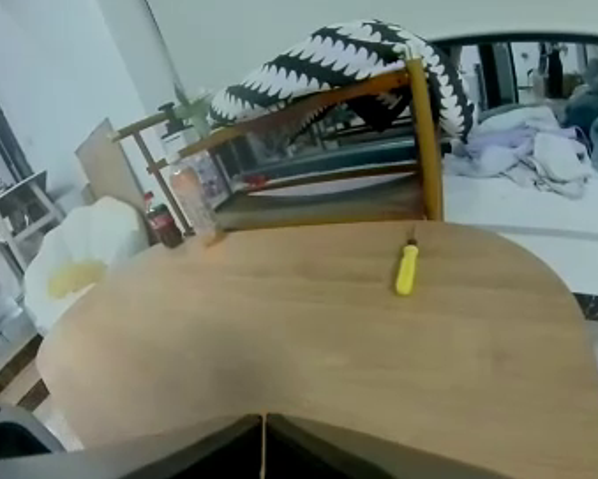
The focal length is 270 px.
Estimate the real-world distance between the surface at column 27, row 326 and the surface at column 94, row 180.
110.9 cm
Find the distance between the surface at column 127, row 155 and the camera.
121.9 cm
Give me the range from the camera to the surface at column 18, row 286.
144.4 cm
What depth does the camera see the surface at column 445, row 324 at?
24.8 cm
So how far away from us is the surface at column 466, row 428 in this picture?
15.5 cm
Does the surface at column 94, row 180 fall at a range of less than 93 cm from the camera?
no
